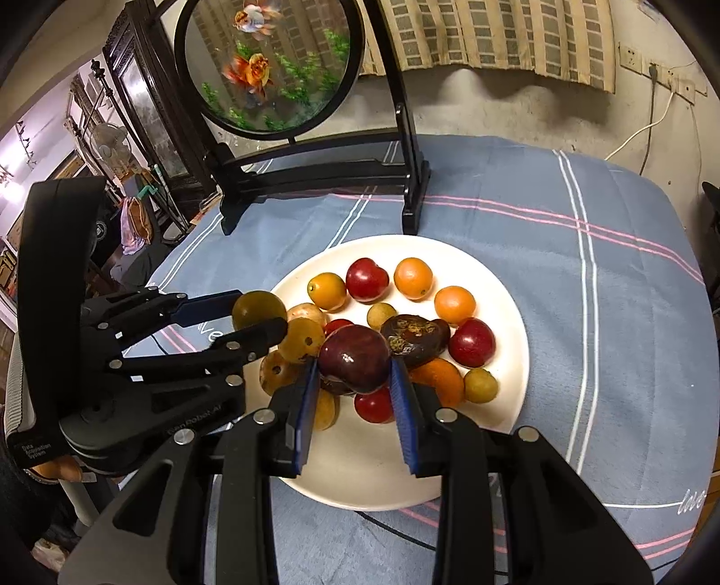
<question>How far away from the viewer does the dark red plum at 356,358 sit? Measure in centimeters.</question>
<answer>10.9cm</answer>
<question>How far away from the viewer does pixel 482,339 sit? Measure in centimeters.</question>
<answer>19.1cm</answer>
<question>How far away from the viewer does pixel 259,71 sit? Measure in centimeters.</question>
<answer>26.3cm</answer>
